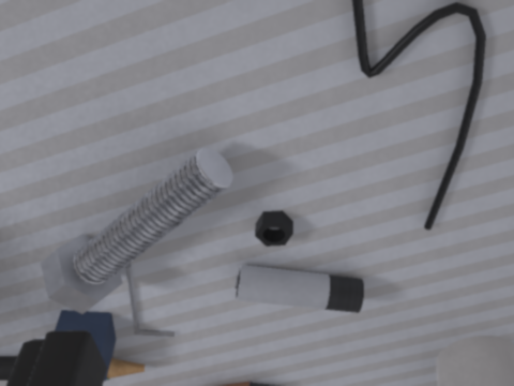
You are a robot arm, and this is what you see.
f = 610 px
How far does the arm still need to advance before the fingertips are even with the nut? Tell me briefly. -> I'd say 5 inches.
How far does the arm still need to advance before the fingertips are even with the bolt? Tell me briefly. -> I'd say 5 inches.
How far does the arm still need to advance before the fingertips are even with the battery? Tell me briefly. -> I'd say 5 inches.
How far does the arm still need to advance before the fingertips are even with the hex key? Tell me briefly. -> I'd say 5 inches.
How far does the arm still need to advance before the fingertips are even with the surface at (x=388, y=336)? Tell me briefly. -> I'd say 6 inches.
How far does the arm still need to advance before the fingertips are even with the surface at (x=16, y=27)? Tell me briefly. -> I'd say 5 inches.
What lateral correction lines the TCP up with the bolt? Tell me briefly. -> Something like 3 inches to the left.
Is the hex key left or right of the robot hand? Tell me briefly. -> That's left.
